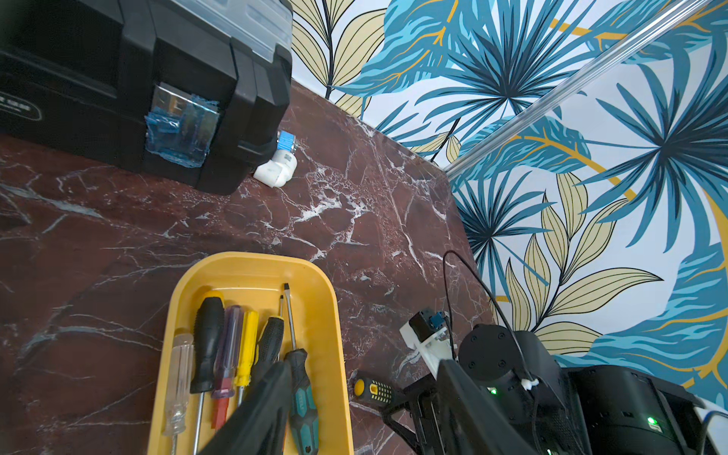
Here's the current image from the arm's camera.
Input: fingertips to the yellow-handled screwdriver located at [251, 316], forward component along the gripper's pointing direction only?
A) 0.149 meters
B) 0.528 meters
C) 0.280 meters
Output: A
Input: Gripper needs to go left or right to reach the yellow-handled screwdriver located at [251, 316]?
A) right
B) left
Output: B
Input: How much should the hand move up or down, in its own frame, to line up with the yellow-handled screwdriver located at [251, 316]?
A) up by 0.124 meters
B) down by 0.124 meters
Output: B
